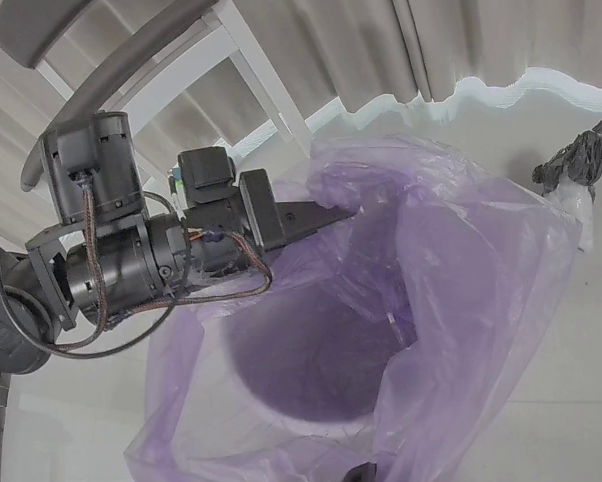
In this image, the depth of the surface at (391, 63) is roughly 63 centimetres.
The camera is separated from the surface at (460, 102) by 64 centimetres.
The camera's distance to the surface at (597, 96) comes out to 45 centimetres.
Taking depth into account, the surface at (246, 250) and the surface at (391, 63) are 63 centimetres apart.
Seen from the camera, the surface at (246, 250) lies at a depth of 22 centimetres.
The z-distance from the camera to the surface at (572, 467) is 18 centimetres.
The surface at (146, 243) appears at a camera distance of 22 centimetres.
